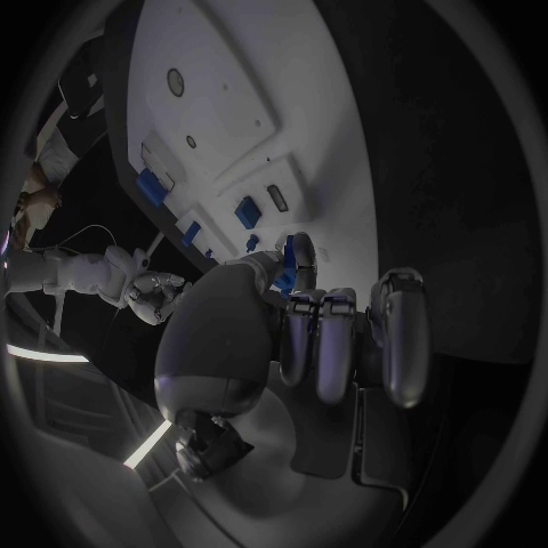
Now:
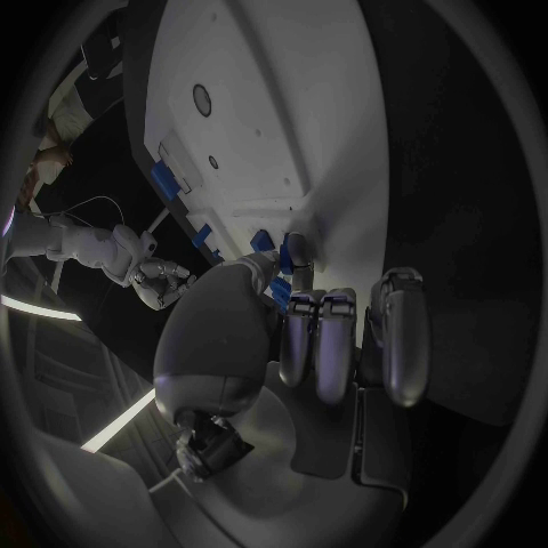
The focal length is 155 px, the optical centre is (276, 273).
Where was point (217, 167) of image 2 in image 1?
[195, 145]
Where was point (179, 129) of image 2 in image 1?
[159, 126]
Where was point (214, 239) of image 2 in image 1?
[203, 236]
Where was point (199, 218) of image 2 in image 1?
[186, 218]
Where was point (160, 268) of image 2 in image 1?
[154, 281]
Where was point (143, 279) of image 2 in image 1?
[138, 295]
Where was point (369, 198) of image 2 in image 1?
[338, 111]
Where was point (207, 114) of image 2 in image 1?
[180, 94]
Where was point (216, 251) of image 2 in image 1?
[208, 252]
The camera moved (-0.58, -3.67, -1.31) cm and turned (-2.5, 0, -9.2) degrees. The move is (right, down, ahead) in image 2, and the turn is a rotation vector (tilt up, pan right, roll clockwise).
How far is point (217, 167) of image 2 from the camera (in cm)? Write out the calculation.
Match in image 1: (195, 145)
Lens distortion: too large to triangulate
Depth by eye ≈ 13.0 cm
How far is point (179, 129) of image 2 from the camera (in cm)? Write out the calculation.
Match in image 1: (159, 126)
Lens distortion: too large to triangulate
Depth by eye ≈ 13.0 cm
